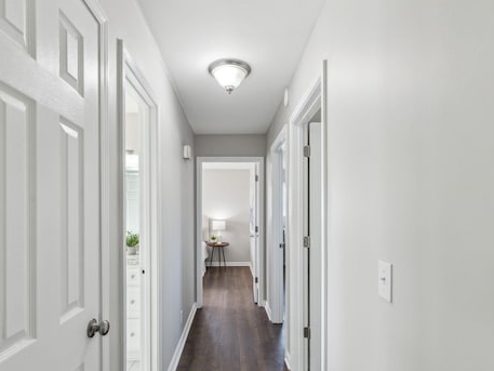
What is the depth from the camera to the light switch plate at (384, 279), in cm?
107.8
